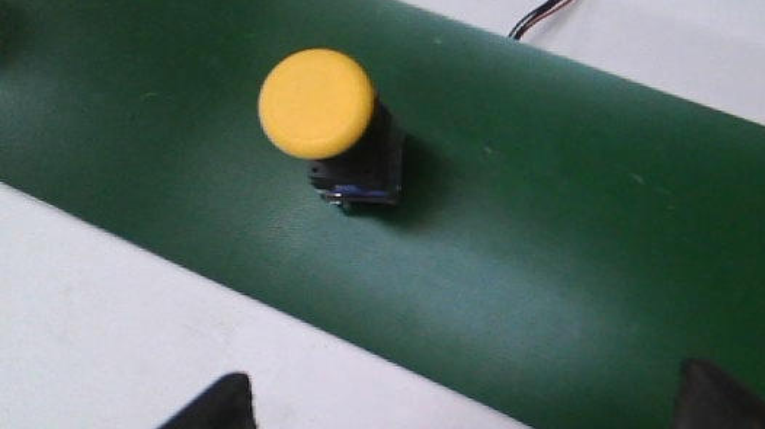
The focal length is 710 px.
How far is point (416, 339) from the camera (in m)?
0.285
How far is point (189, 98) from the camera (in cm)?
32.3
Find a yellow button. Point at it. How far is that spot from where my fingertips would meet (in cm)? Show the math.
Where the fingertips would meet: pixel (479, 422), depth ≈ 11.7 cm
Yellow button: pixel (317, 93), depth ≈ 21.4 cm
Forward = object depth − fingertip depth = 21.4 − 11.7 = 9.7 cm
Right of the fingertips ≈ -4.6 cm
Down from the fingertips ≈ -7.1 cm
Total distance = √(forward² + right² + down²) = √(9.7² + (-4.6)² + (-7.1)²) = 12.9 cm
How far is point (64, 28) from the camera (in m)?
0.340
